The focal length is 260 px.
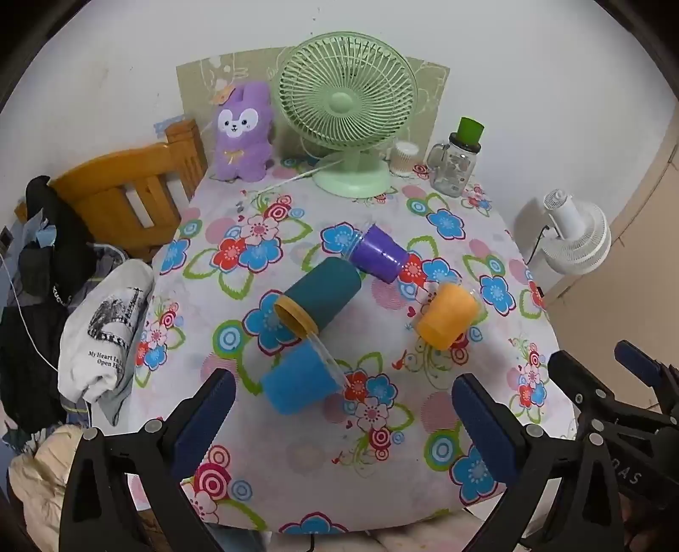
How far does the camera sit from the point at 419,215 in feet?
1.61

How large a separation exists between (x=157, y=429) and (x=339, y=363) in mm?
275

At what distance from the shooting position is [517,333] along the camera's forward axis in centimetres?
36.7

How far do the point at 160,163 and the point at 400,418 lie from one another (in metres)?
0.73

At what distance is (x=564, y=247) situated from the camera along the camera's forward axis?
59.6 centimetres

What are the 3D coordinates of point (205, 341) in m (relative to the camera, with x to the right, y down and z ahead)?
(-0.189, 0.063, 0.324)

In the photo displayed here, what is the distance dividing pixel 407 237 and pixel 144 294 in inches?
24.17

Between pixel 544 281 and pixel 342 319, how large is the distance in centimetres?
141.9

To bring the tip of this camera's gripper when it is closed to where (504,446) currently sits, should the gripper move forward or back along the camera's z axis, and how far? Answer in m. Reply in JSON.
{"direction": "back", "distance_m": 0.069}

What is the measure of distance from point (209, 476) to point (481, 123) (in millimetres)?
882

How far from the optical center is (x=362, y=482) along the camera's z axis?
24.9 cm

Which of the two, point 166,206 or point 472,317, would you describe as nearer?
point 472,317

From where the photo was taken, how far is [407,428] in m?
0.29

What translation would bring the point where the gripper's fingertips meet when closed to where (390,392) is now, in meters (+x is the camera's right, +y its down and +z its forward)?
(0.062, 0.088, 0.181)

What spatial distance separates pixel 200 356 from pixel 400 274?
1.064ft

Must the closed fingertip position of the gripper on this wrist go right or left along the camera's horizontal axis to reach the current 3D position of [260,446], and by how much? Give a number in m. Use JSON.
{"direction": "left", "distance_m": 0.096}

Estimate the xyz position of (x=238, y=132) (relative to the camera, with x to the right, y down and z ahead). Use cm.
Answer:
(-20.8, -32.8, 41.9)

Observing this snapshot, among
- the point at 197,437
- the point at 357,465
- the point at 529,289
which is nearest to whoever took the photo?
the point at 197,437

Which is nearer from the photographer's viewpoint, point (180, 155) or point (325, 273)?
point (325, 273)

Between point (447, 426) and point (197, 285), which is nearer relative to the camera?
point (447, 426)

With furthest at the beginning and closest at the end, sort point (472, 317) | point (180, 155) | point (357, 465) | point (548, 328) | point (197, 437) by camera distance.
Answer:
1. point (180, 155)
2. point (548, 328)
3. point (472, 317)
4. point (357, 465)
5. point (197, 437)

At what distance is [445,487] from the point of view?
245 mm

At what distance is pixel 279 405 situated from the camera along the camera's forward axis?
0.820 feet

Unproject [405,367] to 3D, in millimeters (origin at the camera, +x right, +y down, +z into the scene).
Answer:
(84, 95, 330)

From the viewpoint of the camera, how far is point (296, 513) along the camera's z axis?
0.727ft

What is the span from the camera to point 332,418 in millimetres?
290

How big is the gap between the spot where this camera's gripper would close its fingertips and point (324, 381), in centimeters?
13.5
